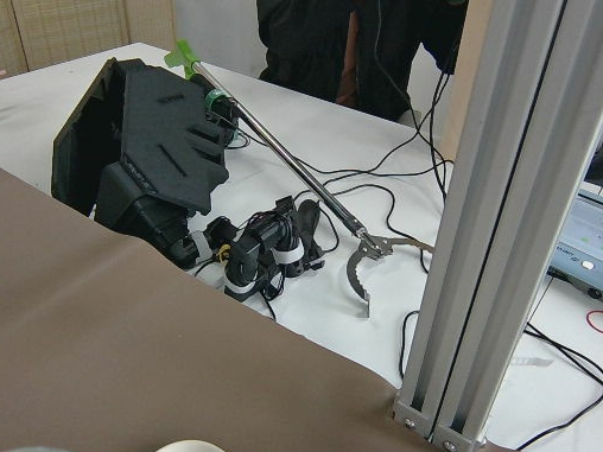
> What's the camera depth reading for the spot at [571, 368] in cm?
61.3 cm
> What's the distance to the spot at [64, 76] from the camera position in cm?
127.9 cm
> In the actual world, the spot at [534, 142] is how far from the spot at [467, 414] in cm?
20.5 cm
